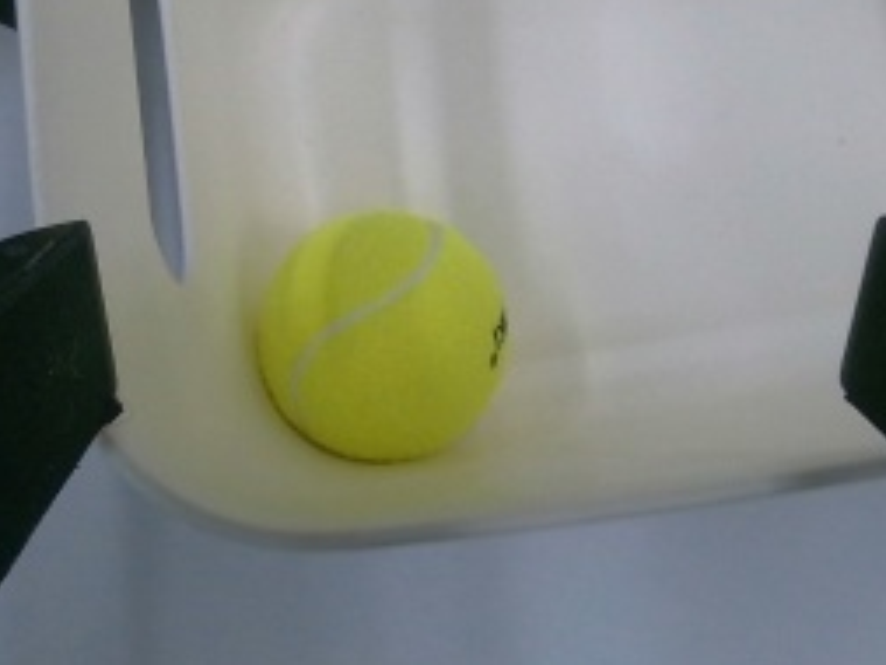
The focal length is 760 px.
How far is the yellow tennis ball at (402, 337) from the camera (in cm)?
19.5
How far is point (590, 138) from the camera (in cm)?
24.8
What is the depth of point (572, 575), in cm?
23.1
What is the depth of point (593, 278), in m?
0.238
